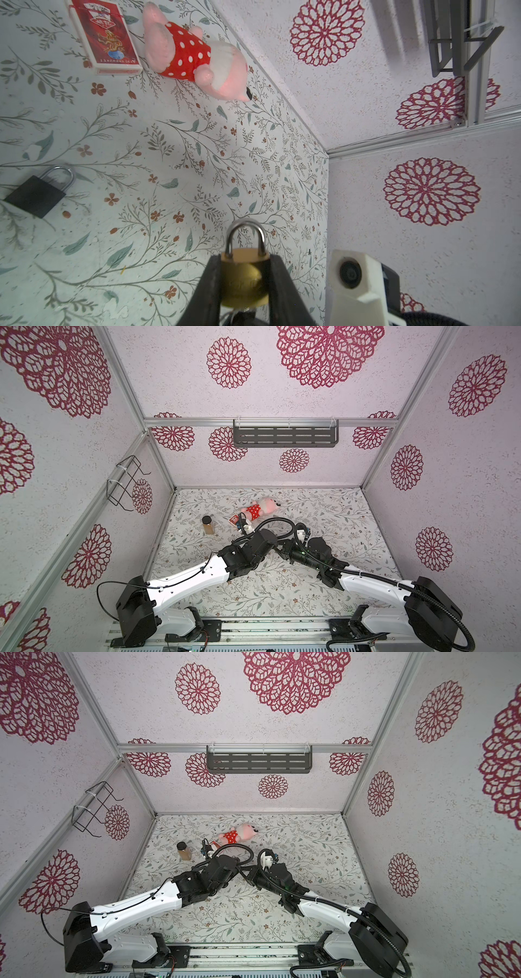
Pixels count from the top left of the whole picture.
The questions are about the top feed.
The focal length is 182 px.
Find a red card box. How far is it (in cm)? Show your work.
Position in the image: (105, 36)
Edge pixels: (83, 44), (127, 27)
Apparent size = √((127 − 83)² + (44 − 27)²) = 47 px
True size ≈ 6.3 cm
Depth = focal length × true size / apparent size = 182 × 6.3 / 47 = 24.4 cm
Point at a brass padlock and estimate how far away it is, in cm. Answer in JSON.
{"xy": [243, 281], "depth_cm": 7.4}
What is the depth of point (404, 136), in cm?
64.3
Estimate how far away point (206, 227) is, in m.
0.317
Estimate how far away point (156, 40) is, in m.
0.234
